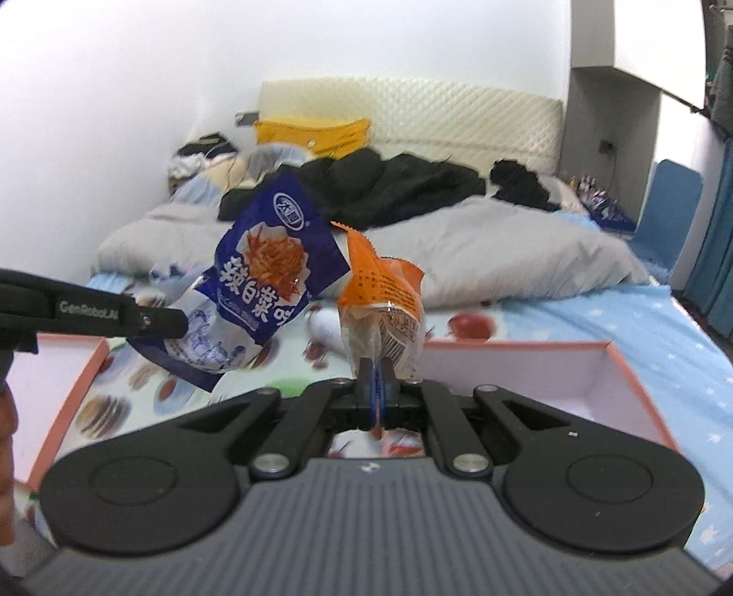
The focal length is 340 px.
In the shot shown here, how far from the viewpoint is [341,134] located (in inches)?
66.65

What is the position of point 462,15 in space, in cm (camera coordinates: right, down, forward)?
(51.2, -153.1, 144.2)

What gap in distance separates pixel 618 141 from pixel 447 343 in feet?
6.670

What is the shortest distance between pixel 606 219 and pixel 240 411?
6.506 ft

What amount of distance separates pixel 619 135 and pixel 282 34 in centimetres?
213.1

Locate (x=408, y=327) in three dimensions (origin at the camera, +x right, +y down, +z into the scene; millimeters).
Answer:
(17, 20, 158)

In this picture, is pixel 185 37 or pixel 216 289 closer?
pixel 216 289

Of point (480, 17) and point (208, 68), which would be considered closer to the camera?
point (480, 17)

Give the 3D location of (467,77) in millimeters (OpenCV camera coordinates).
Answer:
(543, -1183, 1637)

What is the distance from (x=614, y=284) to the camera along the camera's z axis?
2.404 feet

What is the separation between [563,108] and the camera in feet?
5.250

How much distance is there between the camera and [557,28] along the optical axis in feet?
4.492

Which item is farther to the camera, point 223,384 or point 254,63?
point 254,63

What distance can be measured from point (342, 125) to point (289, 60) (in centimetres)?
59.6

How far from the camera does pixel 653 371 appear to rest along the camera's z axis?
48.4 cm

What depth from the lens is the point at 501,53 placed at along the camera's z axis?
1528 millimetres

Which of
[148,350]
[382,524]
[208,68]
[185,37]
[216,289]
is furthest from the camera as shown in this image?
[208,68]

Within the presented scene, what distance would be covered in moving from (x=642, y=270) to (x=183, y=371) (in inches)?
42.28

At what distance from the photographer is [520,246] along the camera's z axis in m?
0.711

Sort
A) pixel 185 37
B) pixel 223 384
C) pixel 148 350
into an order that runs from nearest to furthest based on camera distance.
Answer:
pixel 148 350 < pixel 223 384 < pixel 185 37

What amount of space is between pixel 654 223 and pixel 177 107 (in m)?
2.770

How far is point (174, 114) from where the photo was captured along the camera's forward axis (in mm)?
1576

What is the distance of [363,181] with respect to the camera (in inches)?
35.95
